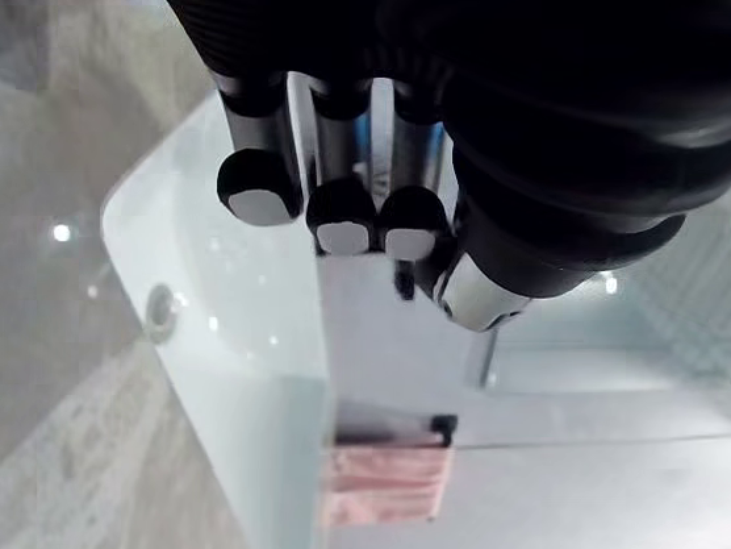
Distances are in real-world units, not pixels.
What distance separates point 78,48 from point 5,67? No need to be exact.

Around 2cm, point to point.

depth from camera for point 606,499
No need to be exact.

Close to 96cm.

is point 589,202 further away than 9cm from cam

no

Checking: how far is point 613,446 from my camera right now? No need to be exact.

Point 613,446 sits about 85cm away.

